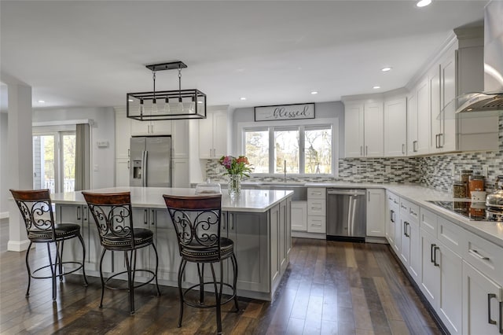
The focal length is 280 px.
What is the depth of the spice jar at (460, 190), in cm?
289.8
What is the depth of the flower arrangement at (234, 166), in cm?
310.4
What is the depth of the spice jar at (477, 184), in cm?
271.1
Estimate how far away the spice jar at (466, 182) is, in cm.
292.6
